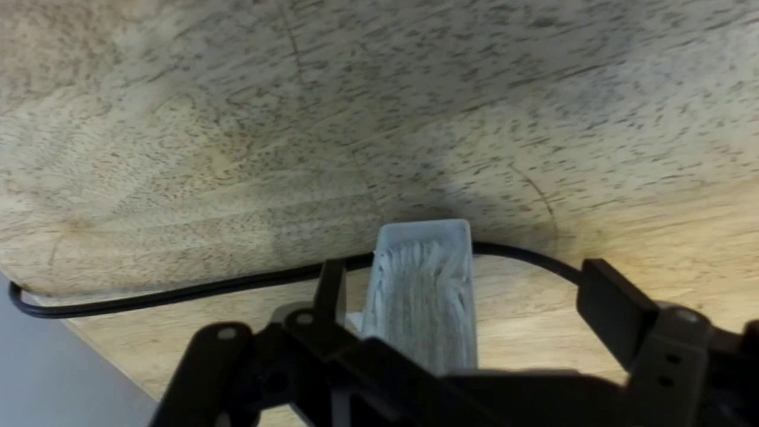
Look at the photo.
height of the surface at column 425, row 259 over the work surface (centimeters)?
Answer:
Measured up from the work surface, the surface at column 425, row 259 is at 3.1 cm.
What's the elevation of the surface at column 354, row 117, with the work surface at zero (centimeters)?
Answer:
Relative to the work surface, the height of the surface at column 354, row 117 is 0.0 cm.
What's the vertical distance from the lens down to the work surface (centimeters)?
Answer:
The camera is 16.6 cm above the work surface.
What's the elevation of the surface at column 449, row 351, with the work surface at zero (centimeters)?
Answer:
Measured up from the work surface, the surface at column 449, row 351 is at 7.3 cm.
